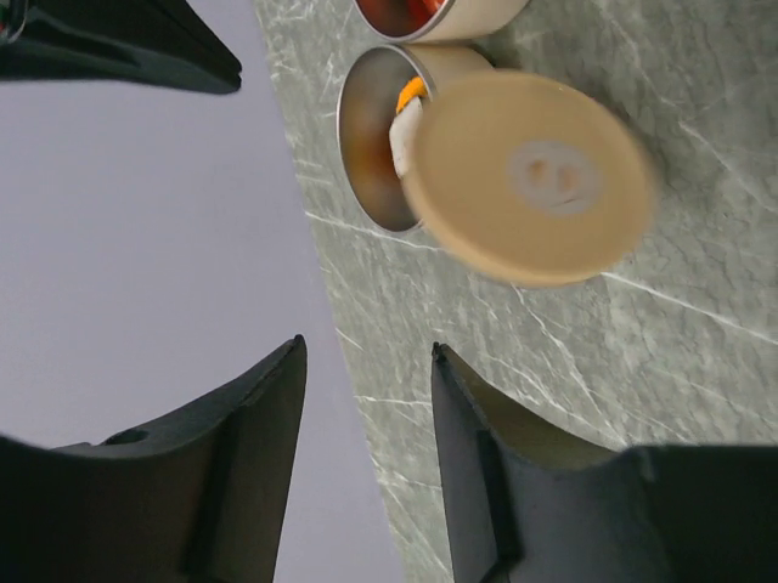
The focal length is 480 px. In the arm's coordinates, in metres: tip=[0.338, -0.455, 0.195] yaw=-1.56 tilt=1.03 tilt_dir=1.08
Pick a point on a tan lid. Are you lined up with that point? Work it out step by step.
Tan lid: pixel (528, 179)
Going straight down, the gripper lands at: (557, 284)
Error right in the image ~ -0.029 m
Error up in the image ~ 0.037 m
Image right, in the arm's axes = (cos(yaw), sin(yaw)) = (cos(-1.56), sin(-1.56)) = (0.011, -1.000)
Image up, in the arm's axes = (-sin(yaw), cos(yaw)) = (1.000, 0.011)
Move = error right * image right + error up * image up = -0.029 * (0.011, -1.000) + 0.037 * (1.000, 0.011) = (0.037, 0.029) m
Target = tip + move = (0.338, -0.455) + (0.037, 0.029) = (0.375, -0.426) m
Length of the move = sqrt(0.037**2 + 0.029**2) = 0.047 m
Lined up (within 0.02 m)? 0.047 >= 0.02, so no
